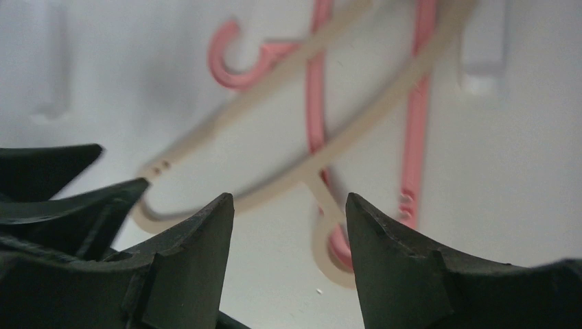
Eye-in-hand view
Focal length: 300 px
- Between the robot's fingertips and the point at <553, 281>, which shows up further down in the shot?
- In the shot, the point at <553, 281> appears further down.
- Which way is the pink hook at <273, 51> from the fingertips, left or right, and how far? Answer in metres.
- Maybe 0.019 m to the left.
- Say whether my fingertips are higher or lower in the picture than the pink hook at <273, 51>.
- In the picture, the fingertips appear lower than the pink hook at <273, 51>.
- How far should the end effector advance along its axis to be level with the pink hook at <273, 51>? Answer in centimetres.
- Around 20.4 cm forward.
